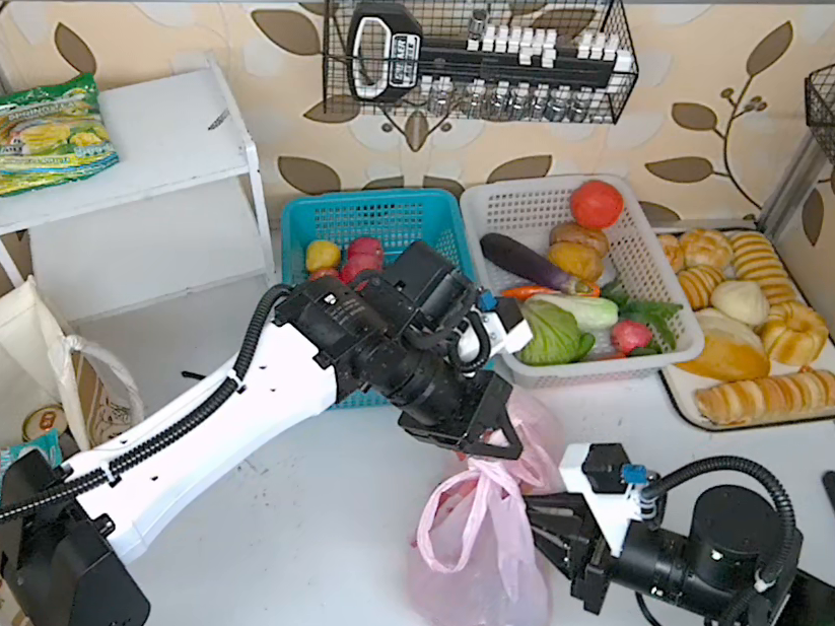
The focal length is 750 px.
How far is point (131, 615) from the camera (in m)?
0.476
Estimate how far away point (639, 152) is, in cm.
114.4
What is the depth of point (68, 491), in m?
0.433
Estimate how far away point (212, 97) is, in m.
0.889
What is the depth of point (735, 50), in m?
1.024
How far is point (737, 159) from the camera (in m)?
1.162
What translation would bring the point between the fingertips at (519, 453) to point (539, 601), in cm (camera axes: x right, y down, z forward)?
1.6, 13.5, -0.7
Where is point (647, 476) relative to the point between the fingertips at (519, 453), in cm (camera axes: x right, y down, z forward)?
7.2, -0.8, -12.5
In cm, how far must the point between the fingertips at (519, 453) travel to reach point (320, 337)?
27.1
